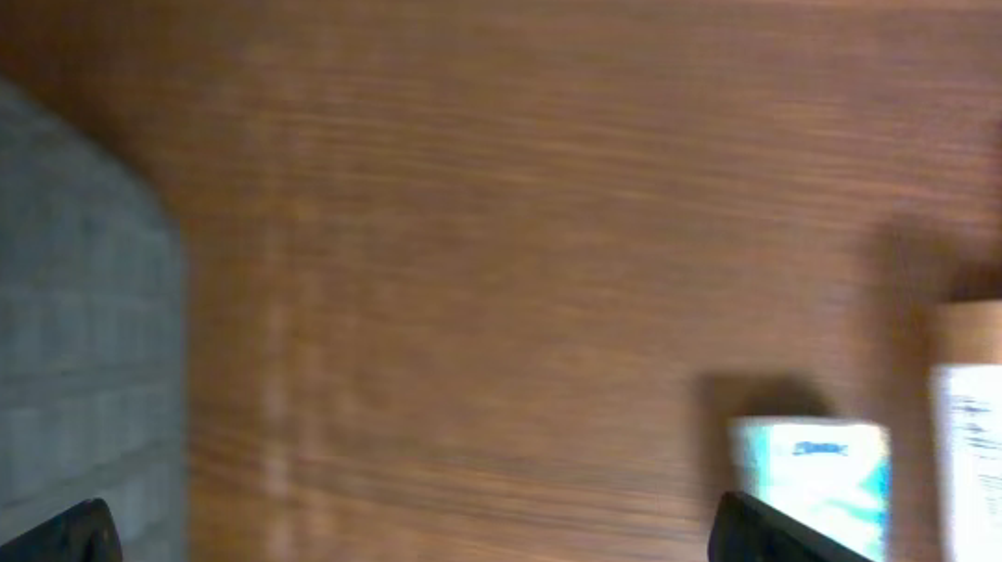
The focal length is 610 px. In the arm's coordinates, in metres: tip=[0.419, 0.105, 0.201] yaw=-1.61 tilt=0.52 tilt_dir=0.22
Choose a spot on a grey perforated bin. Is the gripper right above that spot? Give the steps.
Grey perforated bin: at (2, 260)
Going straight down, the gripper lands at: (478, 403)
Gap right in the picture ≈ -0.149 m
Gap up in the picture ≈ 0.055 m
Picture right, in the arm's axes = (cos(yaw), sin(yaw)) = (cos(-1.61), sin(-1.61)) = (-0.039, -0.999)
Picture up, in the arm's axes = (-sin(yaw), cos(yaw)) = (0.999, -0.039)
Move = gap right × picture right + gap up × picture up = -0.149 × (-0.039, -0.999) + 0.055 × (0.999, -0.039) = (0.061, 0.147) m
Goal = tip + move = (0.419, 0.105) + (0.061, 0.147) = (0.480, 0.252) m
Length of the move = √(0.061² + 0.147²) = 0.159 m
Lined up (within 0.02 m)? 0.159 ≥ 0.02, so no
